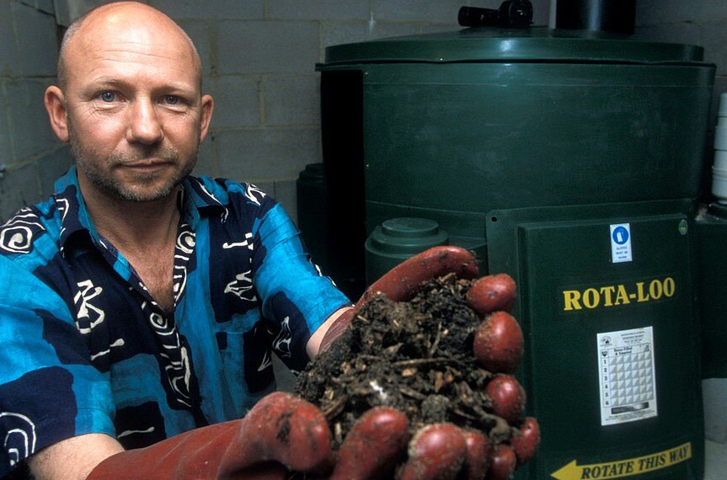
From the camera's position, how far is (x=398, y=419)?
0.48 meters

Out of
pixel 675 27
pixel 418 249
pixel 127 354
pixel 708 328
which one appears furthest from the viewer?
pixel 675 27

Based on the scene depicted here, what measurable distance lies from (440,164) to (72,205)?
80 centimetres

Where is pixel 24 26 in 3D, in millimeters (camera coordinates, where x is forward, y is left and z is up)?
(1632, 961, 608)

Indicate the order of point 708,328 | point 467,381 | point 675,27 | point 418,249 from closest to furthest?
1. point 467,381
2. point 418,249
3. point 708,328
4. point 675,27

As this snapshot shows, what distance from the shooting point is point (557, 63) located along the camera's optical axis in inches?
49.3

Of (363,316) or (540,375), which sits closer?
(363,316)

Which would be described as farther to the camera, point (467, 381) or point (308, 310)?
point (308, 310)

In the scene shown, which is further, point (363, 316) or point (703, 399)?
point (703, 399)

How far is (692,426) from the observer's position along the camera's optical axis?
4.75 ft

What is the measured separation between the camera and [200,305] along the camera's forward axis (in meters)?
1.07

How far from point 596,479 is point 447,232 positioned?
71 cm

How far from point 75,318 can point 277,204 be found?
1.44 ft

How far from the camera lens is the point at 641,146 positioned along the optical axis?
4.32ft

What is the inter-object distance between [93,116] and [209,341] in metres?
0.45

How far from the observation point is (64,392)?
2.47 ft

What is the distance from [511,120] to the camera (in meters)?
1.28

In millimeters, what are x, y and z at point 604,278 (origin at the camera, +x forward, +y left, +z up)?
(1336, -594, -95)

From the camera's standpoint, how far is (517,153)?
51.0 inches

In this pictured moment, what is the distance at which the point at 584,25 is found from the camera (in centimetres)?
191

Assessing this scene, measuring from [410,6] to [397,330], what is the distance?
6.75 feet

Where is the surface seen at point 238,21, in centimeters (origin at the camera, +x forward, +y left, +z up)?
(223, 50, 87)

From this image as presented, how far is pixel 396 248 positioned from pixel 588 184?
50 cm
